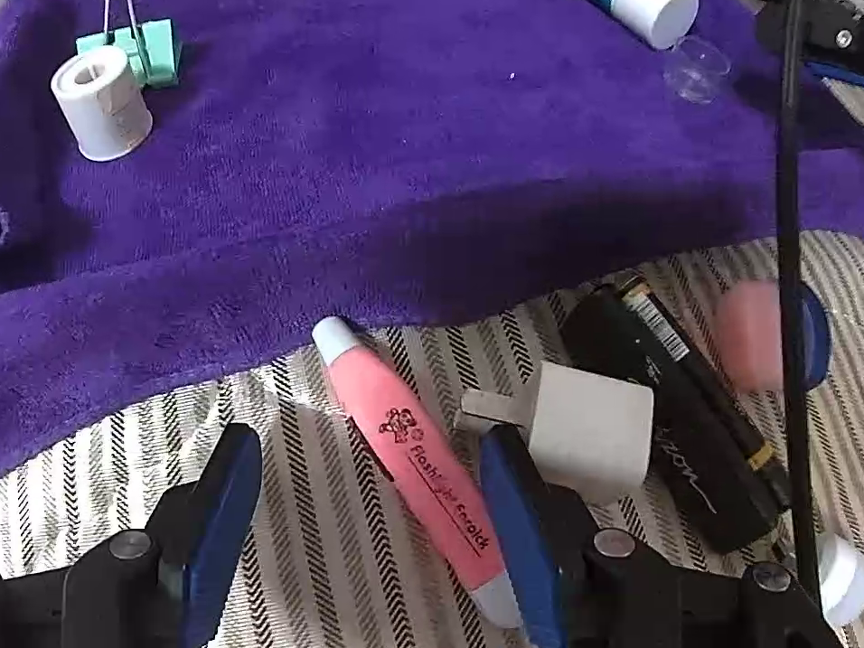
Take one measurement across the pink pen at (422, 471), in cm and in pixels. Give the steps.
Physical span ≈ 1.5 cm
Edge pixels: (397, 488), (453, 451)
Apparent span = sqrt((453 - 397)^2 + (488 - 451)^2) = 67 px
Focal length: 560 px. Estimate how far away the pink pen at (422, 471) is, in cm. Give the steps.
Distance = focal length * physical span / apparent span = 560 * 1.5 / 67 = 12.5 cm
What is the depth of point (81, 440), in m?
0.133
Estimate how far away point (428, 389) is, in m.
0.141
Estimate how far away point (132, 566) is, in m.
0.070
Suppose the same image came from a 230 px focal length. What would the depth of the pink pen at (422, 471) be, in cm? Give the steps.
Distance = focal length * physical span / apparent span = 230 * 1.5 / 67 = 5.1 cm
